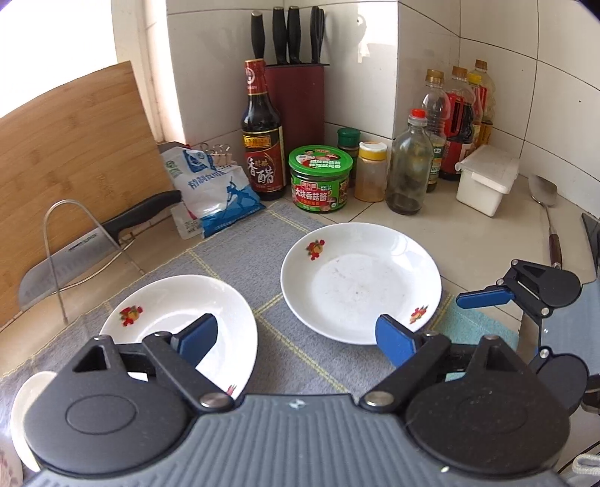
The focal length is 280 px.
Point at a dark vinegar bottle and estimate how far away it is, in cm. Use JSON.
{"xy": [261, 122], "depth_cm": 40.7}
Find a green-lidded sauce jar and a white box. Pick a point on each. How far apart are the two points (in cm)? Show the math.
Green-lidded sauce jar: at (319, 169), depth ≈ 40.6 cm
White box: at (490, 171), depth ≈ 41.7 cm
Offset in the image plane ≈ 33.1 cm
Depth offset = 41.7 − 40.6 = 1.1 cm
Distance = √(offset in the image plane² + depth offset²) = √(33.1² + 1.1²) = 33.1 cm
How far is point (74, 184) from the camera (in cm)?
28.1
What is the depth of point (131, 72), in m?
0.30
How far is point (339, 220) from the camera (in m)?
0.44
